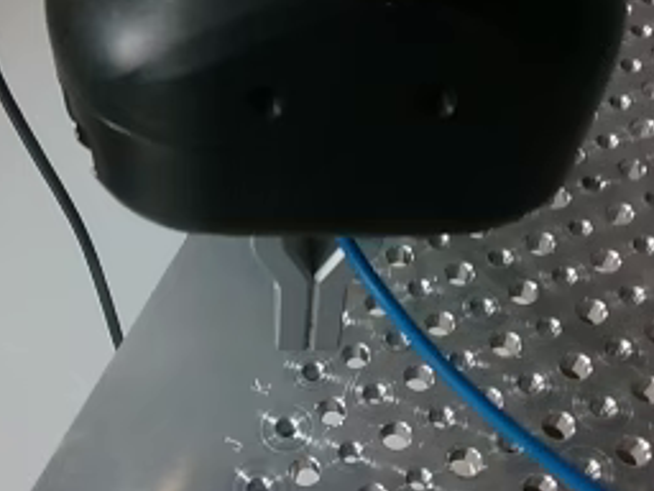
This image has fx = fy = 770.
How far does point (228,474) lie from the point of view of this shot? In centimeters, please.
22
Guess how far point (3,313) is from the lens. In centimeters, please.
103
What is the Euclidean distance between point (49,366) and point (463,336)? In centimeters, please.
85
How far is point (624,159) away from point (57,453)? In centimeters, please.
21
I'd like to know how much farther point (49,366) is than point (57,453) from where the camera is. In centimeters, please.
75
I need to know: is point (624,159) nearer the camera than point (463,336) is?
no
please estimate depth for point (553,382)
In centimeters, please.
23
